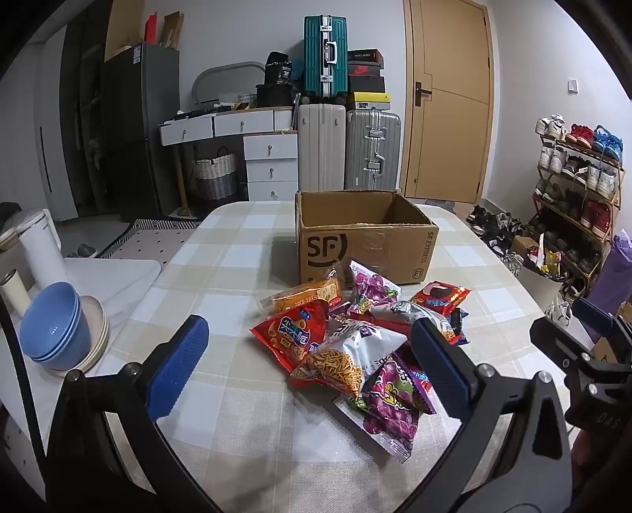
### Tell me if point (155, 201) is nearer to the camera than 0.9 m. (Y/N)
N

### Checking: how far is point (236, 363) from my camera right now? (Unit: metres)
0.259 m

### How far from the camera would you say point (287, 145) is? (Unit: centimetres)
155.3 cm

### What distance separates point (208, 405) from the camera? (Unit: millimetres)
207 mm

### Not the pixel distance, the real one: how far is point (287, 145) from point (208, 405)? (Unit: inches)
63.2 in

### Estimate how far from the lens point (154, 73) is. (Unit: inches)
46.5 in

